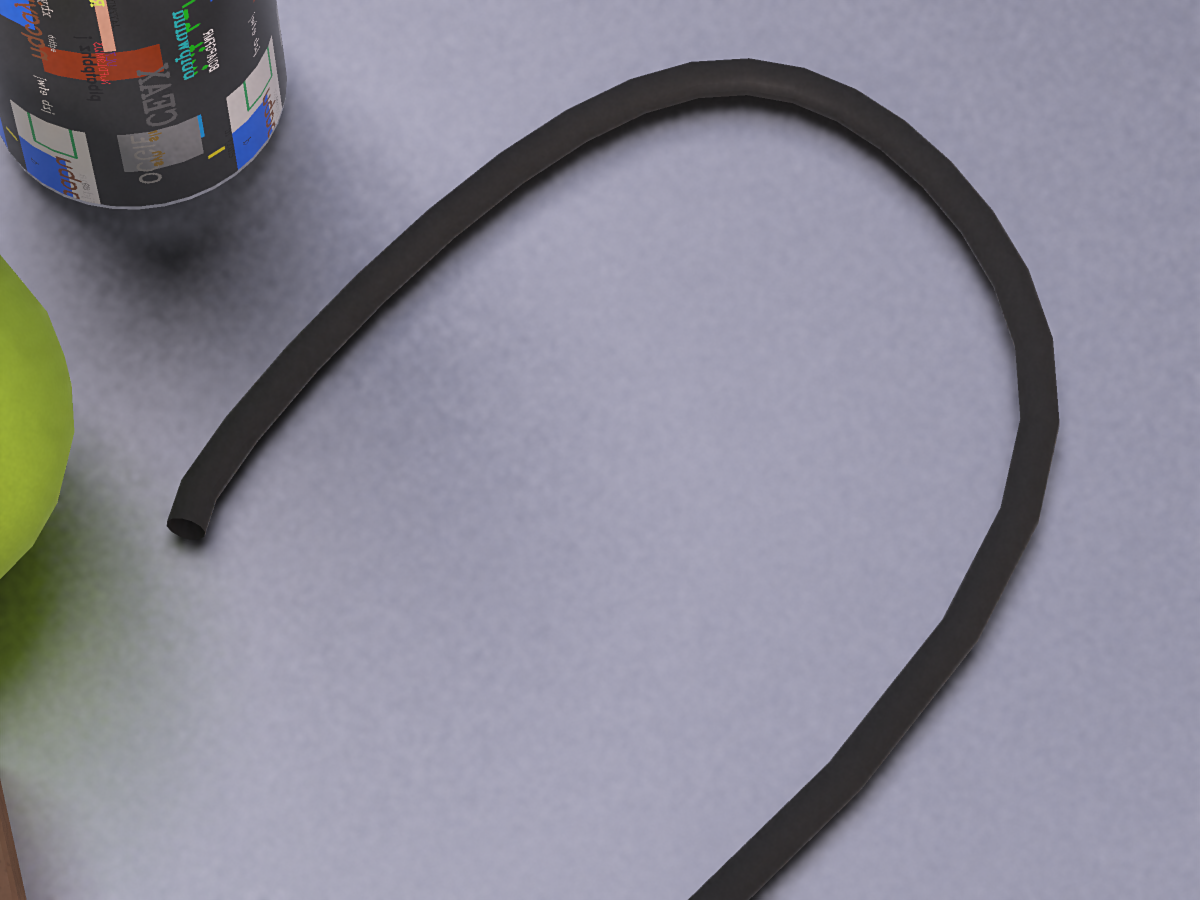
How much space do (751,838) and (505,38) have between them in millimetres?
169

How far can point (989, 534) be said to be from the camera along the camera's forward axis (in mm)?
639

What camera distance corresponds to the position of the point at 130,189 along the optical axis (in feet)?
2.204

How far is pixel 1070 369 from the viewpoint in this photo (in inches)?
26.06

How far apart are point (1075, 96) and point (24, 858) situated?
0.234 meters

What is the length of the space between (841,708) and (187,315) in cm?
13.7

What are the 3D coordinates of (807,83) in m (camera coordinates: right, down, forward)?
(0.037, -0.066, 0.686)

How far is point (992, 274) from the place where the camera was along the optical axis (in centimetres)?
66.7

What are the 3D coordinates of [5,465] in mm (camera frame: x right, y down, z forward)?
(-93, 2, 601)

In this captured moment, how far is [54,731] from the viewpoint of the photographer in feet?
2.061

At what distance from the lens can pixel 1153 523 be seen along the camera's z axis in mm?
646

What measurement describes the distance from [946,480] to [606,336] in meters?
0.065

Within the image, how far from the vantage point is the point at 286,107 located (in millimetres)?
693

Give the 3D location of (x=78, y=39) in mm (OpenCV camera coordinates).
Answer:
(-87, -68, 635)

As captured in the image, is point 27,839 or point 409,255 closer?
point 27,839

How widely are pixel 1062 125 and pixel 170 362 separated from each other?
6.52 inches

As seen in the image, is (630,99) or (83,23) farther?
(630,99)

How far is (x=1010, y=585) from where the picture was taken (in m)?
0.640

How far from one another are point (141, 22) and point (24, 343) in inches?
2.42

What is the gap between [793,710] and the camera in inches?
24.74

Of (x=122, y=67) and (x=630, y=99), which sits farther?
(x=630, y=99)
